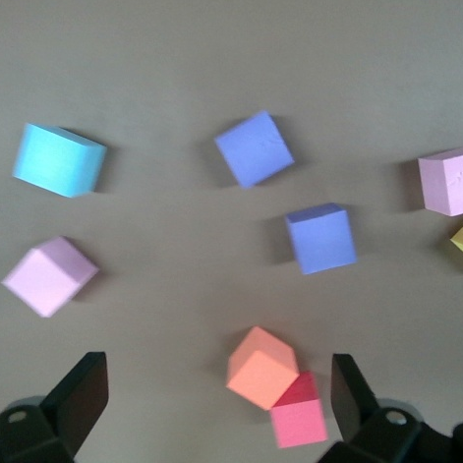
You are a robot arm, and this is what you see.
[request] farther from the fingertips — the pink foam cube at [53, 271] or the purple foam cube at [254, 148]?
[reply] pink foam cube
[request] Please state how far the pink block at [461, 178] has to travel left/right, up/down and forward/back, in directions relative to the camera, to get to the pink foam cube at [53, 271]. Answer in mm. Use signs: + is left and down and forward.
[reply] [+443, +101, +26]
